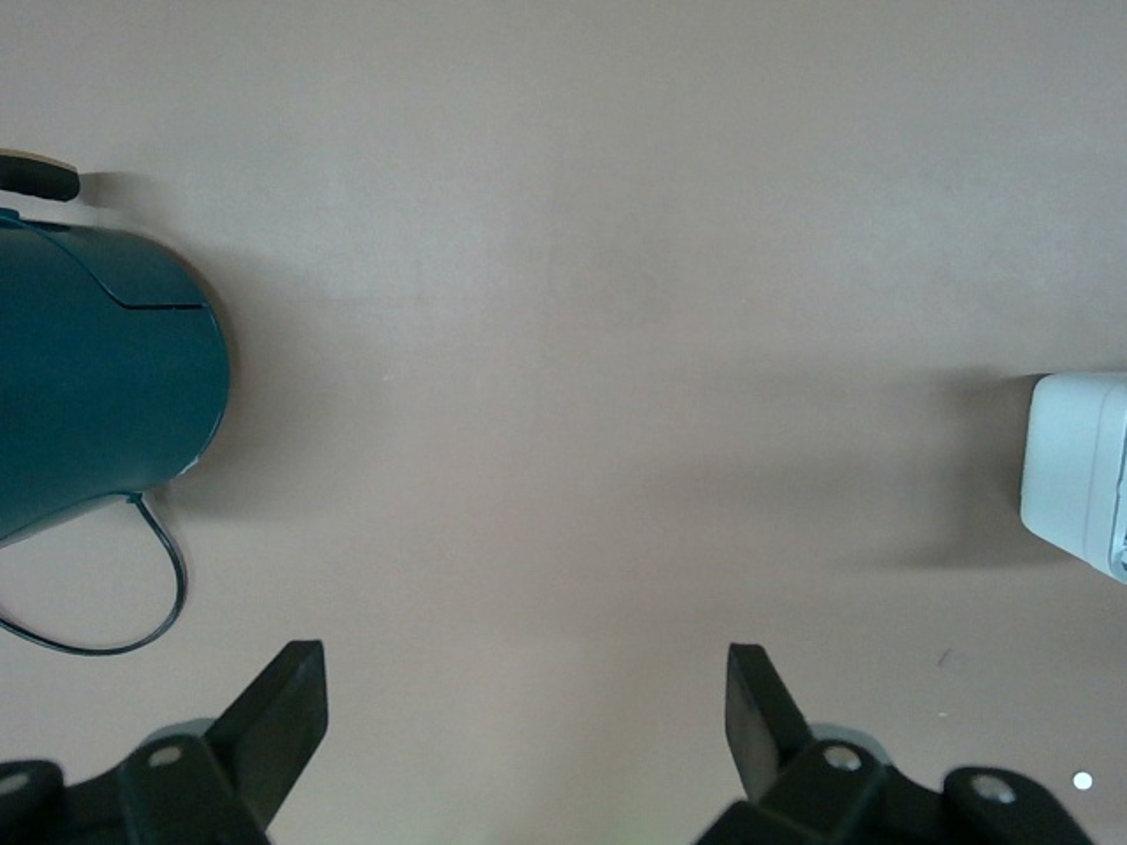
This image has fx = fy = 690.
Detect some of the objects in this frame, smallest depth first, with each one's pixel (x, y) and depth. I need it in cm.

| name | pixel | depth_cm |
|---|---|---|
| teal electric kettle | [115, 360] | 45.7 |
| white plastic box | [1073, 490] | 52.1 |

